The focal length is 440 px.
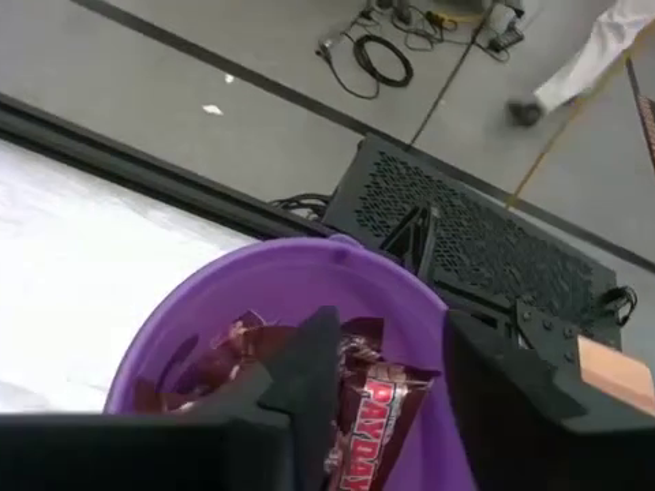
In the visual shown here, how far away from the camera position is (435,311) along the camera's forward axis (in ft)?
0.633

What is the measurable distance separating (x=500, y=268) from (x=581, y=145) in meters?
2.182

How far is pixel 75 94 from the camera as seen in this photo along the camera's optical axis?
56.64 inches

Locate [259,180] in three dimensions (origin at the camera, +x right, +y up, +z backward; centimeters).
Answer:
(-22.8, 22.0, -152.7)

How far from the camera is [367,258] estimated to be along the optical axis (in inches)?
7.64

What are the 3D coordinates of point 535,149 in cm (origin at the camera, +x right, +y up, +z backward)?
(111.0, 51.3, -231.1)

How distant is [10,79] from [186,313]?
1.603 meters

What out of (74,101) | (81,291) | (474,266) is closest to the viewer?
(81,291)

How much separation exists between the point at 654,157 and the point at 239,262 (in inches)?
136.38

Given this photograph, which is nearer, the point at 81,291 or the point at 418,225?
the point at 81,291

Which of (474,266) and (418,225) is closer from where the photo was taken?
(418,225)

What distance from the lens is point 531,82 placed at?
2.672 metres

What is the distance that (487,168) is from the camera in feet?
6.772

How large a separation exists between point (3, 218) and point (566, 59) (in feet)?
11.790

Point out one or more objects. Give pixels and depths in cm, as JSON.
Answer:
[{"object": "red-brown wrapped bar", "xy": [371, 409], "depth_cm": 18.0}, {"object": "round purple plastic bucket", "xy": [173, 340], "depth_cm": 16.8}]

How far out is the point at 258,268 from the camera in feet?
0.595

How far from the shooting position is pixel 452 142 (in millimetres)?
2061

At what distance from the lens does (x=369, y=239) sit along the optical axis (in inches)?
28.40
